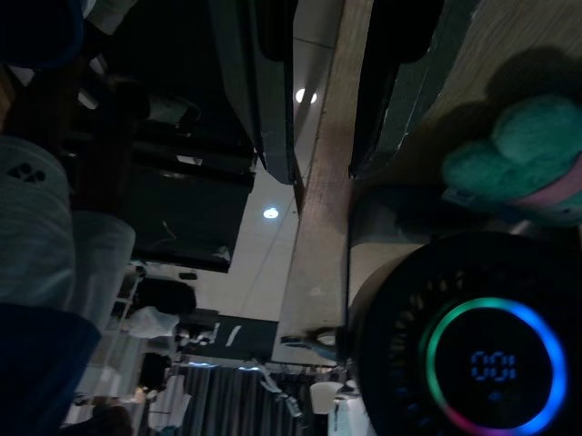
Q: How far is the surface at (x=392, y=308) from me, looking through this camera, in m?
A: Approx. 0.17 m
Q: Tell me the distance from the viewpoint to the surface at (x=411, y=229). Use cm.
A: Approx. 27 cm
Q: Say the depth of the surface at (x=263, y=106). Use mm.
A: Approx. 76 mm
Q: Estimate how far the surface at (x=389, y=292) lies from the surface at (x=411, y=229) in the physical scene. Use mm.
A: Approx. 103 mm
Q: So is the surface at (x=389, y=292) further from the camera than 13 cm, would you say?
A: Yes
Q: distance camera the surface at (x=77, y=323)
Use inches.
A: Approx. 26 in
